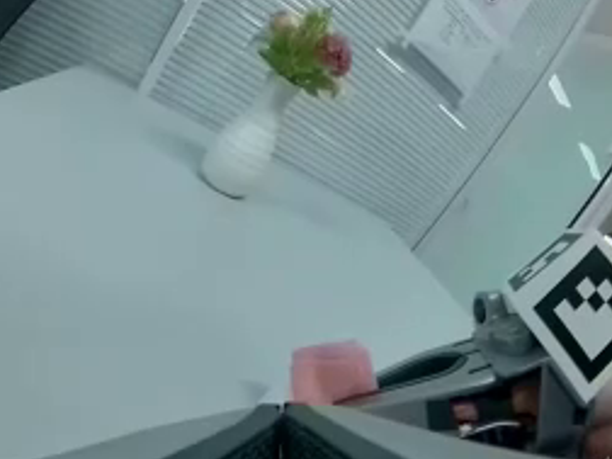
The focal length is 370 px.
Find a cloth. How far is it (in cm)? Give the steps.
Position in the image: (331, 367)
Edges: (290, 372), (375, 372)
Apparent size = 375 - 290 = 85 px
Physical size ≈ 5.5 cm
Depth = focal length * physical size / apparent size = 370 * 5.5 / 85 = 23.9 cm
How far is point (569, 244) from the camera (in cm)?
16.9
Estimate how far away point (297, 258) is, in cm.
53.9
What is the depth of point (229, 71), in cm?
91.5
